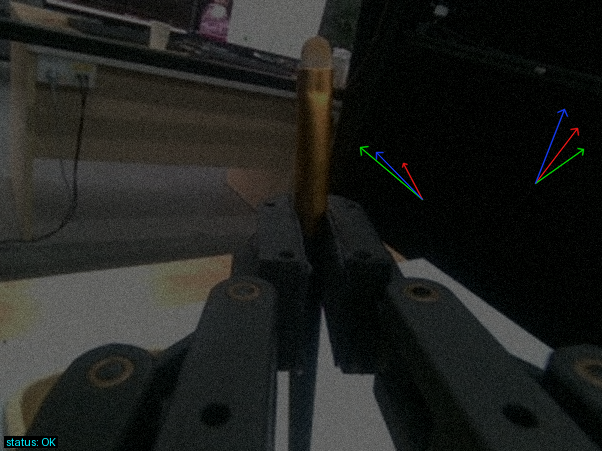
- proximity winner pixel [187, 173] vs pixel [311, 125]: Pixel [311, 125].
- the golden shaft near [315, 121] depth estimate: 9.7 cm.
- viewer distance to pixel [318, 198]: 10.1 cm.
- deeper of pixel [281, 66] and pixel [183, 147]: Pixel [281, 66].
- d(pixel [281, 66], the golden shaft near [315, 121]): 206.1 cm.
